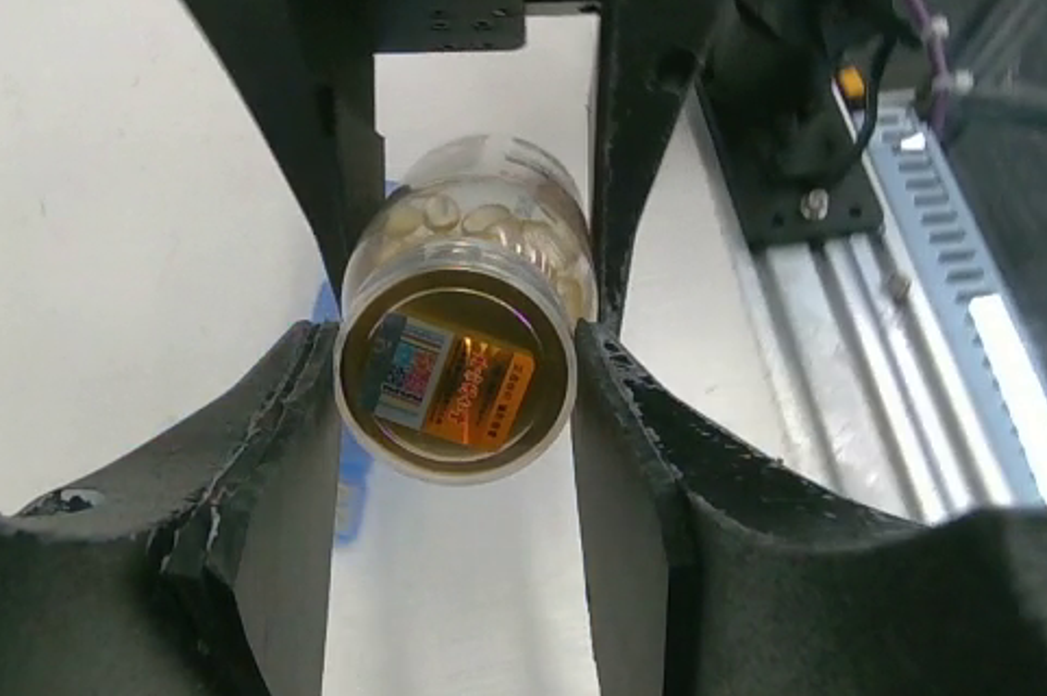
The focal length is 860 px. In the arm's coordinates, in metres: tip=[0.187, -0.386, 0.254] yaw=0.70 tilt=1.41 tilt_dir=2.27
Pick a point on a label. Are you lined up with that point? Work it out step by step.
Label: pixel (449, 386)
Spot straight below the gripper: (462, 346)
Error right in the picture: about -0.001 m
Error up in the picture: about -0.011 m
Picture right, in the arm's axes = (cos(yaw), sin(yaw)) = (cos(0.70), sin(0.70)) = (0.765, 0.644)
Picture up, in the arm's axes = (-sin(yaw), cos(yaw)) = (-0.644, 0.765)
Move = error right * picture right + error up * picture up = -0.001 * (0.765, 0.644) + (-0.011) * (-0.644, 0.765) = (0.006, -0.009) m
Goal = tip + move = (0.187, -0.386) + (0.006, -0.009) = (0.193, -0.395) m
Length of the move = sqrt(0.006^2 + (-0.009)^2) = 0.011 m
Lined up (within 0.02 m)? 0.011 < 0.02, so yes
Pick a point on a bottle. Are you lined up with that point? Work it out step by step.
Bottle: pixel (469, 288)
Spot straight below the gripper: (462, 346)
Error right in the picture: about 0.002 m
Error up in the picture: about 0.004 m
Picture right, in the arm's axes = (cos(yaw), sin(yaw)) = (cos(0.70), sin(0.70)) = (0.765, 0.644)
Picture up, in the arm's axes = (-sin(yaw), cos(yaw)) = (-0.644, 0.765)
Move = error right * picture right + error up * picture up = 0.002 * (0.765, 0.644) + 0.004 * (-0.644, 0.765) = (-0.001, 0.004) m
Goal = tip + move = (0.187, -0.386) + (-0.001, 0.004) = (0.186, -0.382) m
Length of the move = sqrt((-0.001)^2 + 0.004^2) = 0.004 m
Lined up (within 0.02 m)? 0.004 < 0.02, so yes
